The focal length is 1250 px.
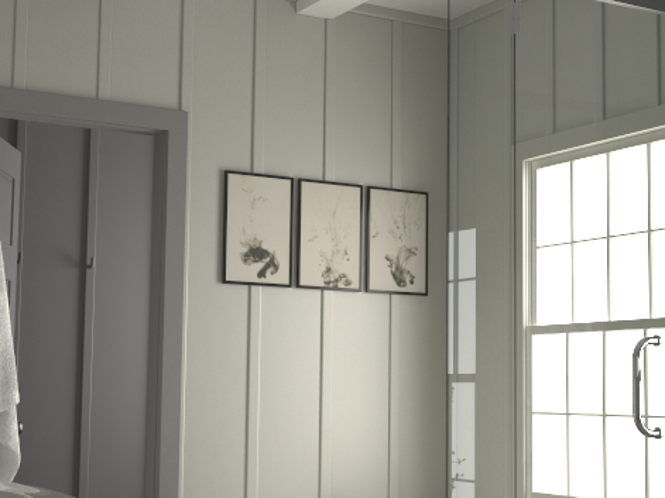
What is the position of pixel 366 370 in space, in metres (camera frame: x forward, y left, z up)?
(5.32, -0.14, -0.52)

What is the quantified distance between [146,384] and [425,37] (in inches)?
86.2

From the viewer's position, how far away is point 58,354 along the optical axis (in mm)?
5991

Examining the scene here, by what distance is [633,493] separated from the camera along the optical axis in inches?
111

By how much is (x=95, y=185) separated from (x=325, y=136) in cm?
142

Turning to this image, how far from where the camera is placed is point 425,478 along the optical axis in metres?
5.42

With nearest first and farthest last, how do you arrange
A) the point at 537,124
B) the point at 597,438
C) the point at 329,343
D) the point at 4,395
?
the point at 597,438
the point at 537,124
the point at 4,395
the point at 329,343

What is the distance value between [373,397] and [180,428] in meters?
0.91

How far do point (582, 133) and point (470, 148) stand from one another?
0.46 m

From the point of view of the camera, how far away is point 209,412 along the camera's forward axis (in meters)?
4.94

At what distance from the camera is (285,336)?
5.14 meters

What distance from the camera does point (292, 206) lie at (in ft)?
17.0

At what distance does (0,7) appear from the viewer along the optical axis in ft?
15.3

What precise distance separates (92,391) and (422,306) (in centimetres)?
172

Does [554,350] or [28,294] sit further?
[28,294]

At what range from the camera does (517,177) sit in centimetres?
328

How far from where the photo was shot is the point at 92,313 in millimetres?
6079

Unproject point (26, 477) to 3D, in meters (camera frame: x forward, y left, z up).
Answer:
(5.86, 1.45, -1.08)

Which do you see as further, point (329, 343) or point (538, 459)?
point (329, 343)

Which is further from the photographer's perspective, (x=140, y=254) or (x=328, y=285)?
(x=140, y=254)

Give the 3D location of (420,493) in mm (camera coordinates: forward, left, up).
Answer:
(5396, -378, -1059)

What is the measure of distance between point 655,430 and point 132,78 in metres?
2.84

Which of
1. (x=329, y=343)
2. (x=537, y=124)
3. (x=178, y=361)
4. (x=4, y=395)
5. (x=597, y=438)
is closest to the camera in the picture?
(x=597, y=438)
